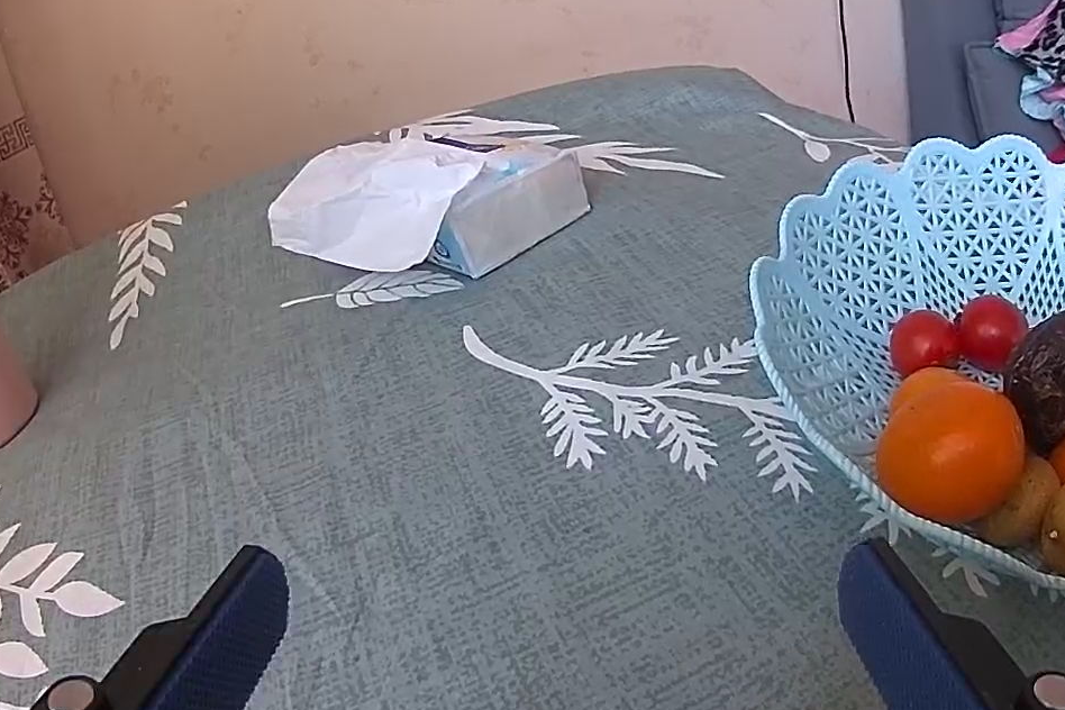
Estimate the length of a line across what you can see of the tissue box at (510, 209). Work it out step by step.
True size ≈ 5.1 cm
Opposite edges: (484, 165), (532, 247)
Size in the image = √((532 - 484)² + (247 - 165)²) = 95 px
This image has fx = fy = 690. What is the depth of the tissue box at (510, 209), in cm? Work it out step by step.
Distance = focal length × true size / size in the image = 690 × 5.1 / 95 = 37.0 cm
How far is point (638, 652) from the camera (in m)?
0.17
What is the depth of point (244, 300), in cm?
38.8
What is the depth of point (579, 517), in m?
0.22
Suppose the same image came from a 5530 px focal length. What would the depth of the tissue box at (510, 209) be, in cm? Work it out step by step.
Distance = focal length × true size / size in the image = 5530 × 5.1 / 95 = 296.9 cm
